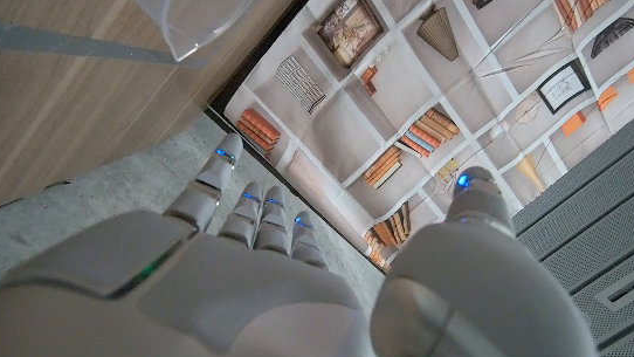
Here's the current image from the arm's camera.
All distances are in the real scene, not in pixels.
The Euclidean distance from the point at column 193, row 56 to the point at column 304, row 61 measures 13 inches.
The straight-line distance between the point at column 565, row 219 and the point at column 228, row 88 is 67 inches.
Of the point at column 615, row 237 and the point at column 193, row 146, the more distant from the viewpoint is the point at column 615, row 237.
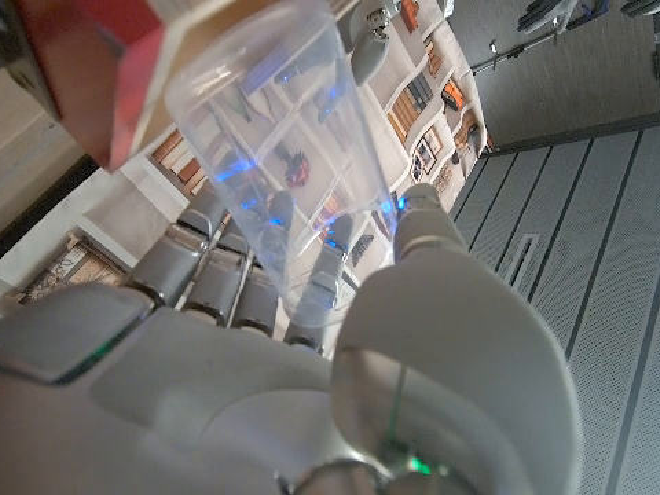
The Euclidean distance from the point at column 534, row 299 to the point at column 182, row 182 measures 62 inches.
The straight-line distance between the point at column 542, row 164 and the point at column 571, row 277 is 32 inches.
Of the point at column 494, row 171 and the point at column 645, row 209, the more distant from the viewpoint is the point at column 494, row 171.
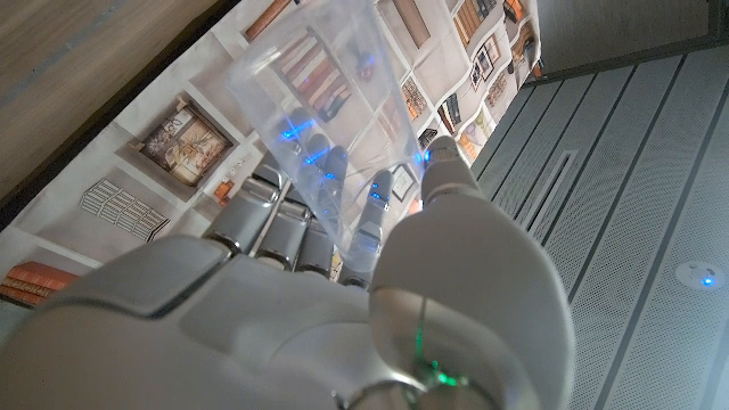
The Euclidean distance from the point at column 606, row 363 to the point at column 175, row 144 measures 60 inches.
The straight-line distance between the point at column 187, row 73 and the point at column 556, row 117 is 84 inches.
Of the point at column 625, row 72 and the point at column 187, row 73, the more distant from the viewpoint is the point at column 625, row 72.
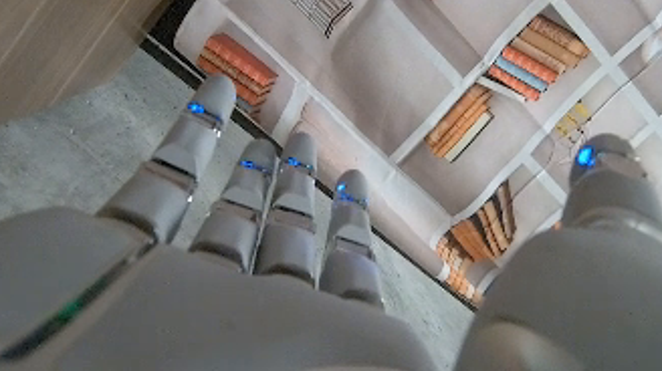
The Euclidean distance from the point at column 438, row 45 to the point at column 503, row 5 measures 5 inches.
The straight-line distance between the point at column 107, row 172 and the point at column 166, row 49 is 9 inches.
